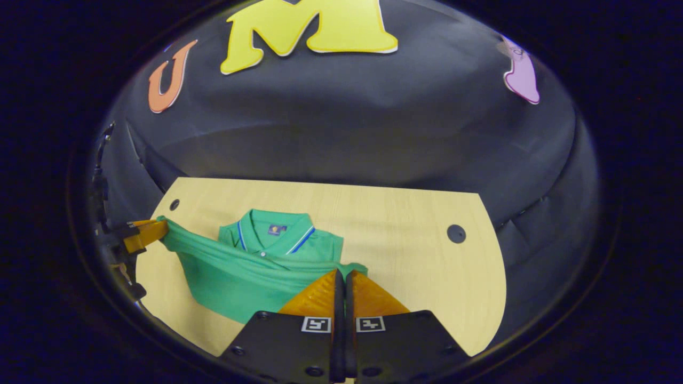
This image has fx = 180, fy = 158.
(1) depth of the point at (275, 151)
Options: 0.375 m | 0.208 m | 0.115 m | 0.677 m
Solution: 0.375 m
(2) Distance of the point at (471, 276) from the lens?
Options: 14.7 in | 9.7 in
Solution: 9.7 in
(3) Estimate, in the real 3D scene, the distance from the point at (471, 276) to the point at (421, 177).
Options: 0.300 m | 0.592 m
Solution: 0.300 m
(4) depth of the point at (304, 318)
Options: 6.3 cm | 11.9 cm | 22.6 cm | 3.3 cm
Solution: 6.3 cm
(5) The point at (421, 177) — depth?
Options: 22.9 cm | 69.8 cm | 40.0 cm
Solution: 40.0 cm
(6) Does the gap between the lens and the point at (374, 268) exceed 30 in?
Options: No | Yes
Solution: No
